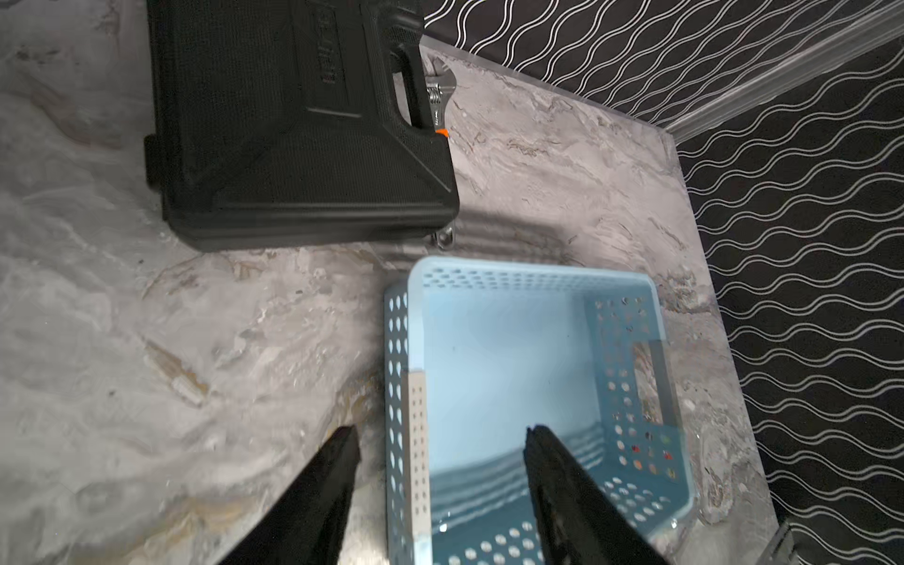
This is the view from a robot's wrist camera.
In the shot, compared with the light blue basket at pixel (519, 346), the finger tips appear lower.
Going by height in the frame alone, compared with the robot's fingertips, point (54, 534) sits lower.
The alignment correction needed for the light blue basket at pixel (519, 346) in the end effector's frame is 77 millimetres right and 130 millimetres down.
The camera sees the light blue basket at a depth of 336 millimetres.
